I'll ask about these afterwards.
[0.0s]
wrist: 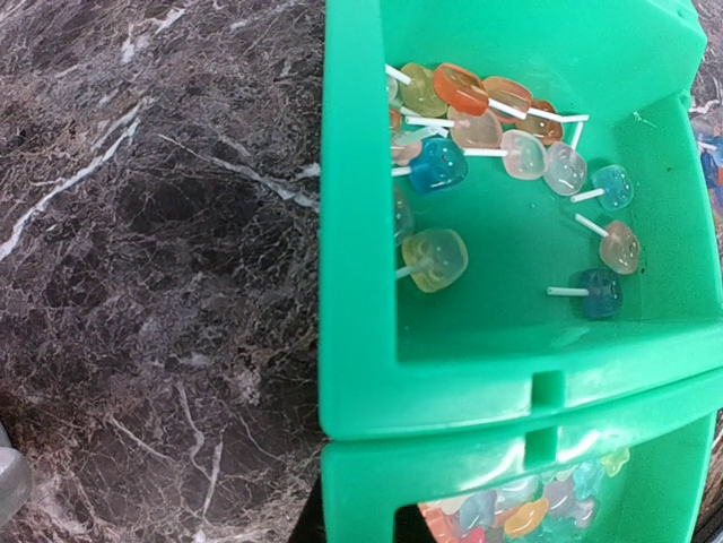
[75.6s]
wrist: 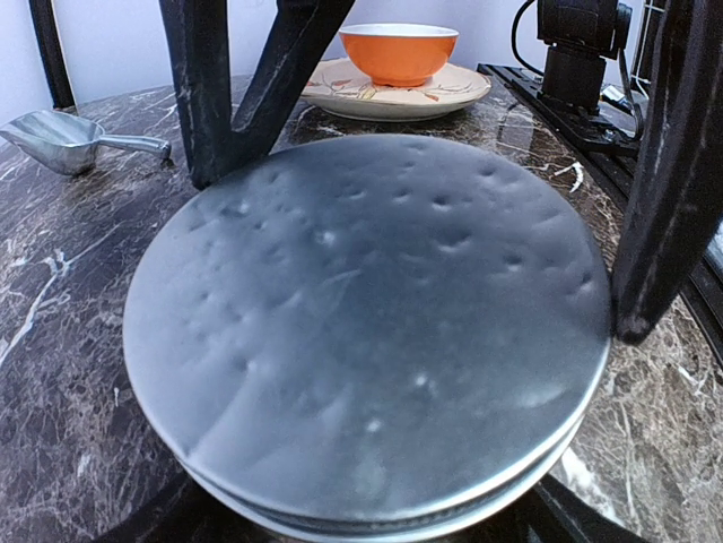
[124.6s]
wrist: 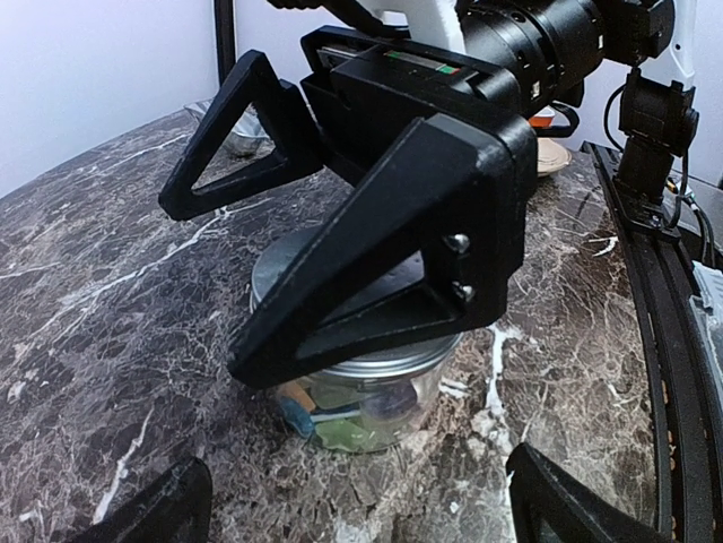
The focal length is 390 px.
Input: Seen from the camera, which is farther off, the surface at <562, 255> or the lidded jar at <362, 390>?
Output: the surface at <562, 255>
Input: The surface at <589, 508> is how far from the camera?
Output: 5.9 cm
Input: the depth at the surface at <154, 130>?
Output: 53.5 cm
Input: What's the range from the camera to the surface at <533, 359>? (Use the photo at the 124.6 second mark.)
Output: 19.5 cm
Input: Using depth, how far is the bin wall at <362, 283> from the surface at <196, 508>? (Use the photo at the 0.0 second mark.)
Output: 17.6 cm
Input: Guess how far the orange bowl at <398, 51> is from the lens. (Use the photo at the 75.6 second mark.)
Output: 30.2 cm
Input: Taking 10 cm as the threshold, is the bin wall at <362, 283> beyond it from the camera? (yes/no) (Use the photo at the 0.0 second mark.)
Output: no
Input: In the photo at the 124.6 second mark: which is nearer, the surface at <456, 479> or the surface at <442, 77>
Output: the surface at <442, 77>
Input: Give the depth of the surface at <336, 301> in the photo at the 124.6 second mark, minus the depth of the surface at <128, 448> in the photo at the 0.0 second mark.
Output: -7.1 cm
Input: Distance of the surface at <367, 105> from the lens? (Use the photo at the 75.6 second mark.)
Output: 27.3 cm
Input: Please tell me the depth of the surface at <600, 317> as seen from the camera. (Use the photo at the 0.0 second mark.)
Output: 14.1 cm
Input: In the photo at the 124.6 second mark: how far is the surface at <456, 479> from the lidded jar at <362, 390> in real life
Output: 6.5 cm
